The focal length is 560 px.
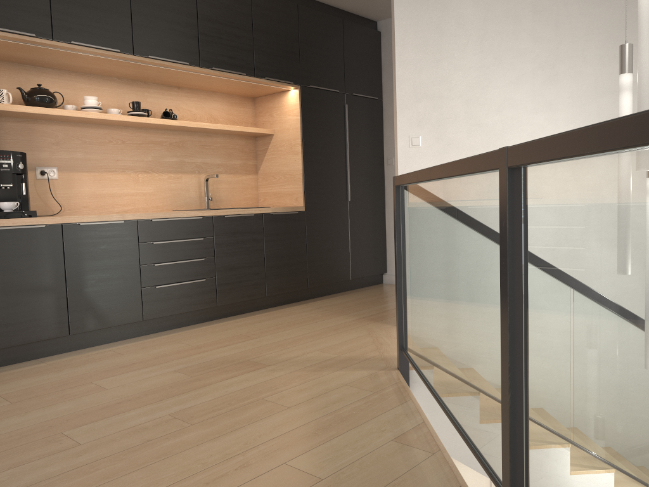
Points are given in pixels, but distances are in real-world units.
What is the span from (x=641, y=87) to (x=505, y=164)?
5.43 feet

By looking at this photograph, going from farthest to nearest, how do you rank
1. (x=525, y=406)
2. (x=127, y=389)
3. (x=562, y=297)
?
(x=127, y=389) > (x=525, y=406) > (x=562, y=297)

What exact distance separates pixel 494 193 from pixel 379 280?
447 centimetres

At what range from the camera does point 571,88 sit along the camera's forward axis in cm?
383

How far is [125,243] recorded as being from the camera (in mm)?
3728

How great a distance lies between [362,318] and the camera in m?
4.22

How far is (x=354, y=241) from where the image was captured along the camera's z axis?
550 centimetres

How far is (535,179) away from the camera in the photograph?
1215 millimetres

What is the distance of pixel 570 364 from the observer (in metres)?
1.09

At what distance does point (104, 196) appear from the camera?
423 cm

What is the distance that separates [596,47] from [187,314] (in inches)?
135

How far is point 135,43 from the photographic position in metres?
3.75

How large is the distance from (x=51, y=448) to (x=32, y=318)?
1429 millimetres

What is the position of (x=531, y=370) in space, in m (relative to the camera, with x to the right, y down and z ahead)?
(0.47, 0.29, 1.27)

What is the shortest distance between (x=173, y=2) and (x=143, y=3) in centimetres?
25

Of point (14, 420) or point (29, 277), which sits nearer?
point (14, 420)

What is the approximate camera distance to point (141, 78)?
14.2 feet

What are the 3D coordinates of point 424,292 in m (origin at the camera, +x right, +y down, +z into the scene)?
(0.42, 0.20, 2.34)

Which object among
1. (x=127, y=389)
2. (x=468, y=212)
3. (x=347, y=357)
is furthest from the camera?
(x=347, y=357)

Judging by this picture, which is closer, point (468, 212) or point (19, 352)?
point (468, 212)

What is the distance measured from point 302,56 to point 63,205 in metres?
2.33

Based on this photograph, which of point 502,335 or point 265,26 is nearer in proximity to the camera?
point 502,335

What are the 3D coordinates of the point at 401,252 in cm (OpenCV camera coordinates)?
(39, 4, 287)
